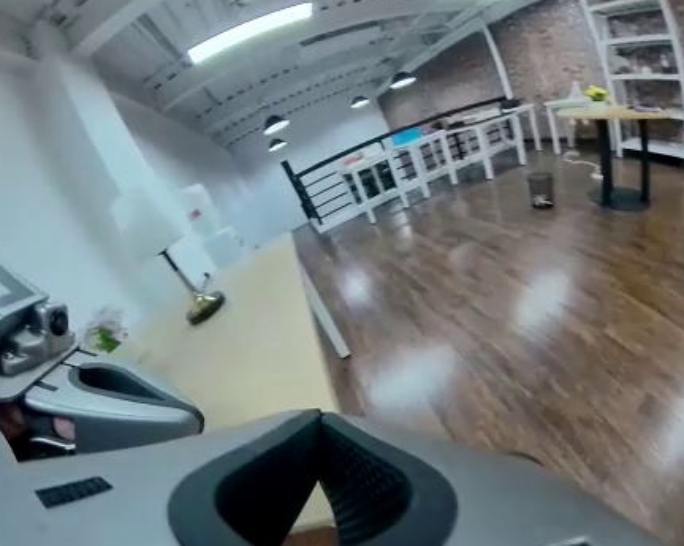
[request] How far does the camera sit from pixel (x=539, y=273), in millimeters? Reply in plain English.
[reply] The camera sees pixel (x=539, y=273) at a depth of 1175 millimeters.
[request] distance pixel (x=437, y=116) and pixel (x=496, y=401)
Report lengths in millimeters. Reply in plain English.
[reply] From pixel (x=437, y=116) to pixel (x=496, y=401) it is 4030 millimeters.
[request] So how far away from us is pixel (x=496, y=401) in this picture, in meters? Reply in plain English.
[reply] Relative to the camera, pixel (x=496, y=401) sits at a depth of 0.755 meters.
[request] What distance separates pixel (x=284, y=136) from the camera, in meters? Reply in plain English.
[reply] The distance from the camera to pixel (x=284, y=136) is 5.533 meters.
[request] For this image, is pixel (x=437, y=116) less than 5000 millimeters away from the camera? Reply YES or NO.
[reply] YES
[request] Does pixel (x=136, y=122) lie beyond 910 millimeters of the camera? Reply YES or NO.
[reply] YES
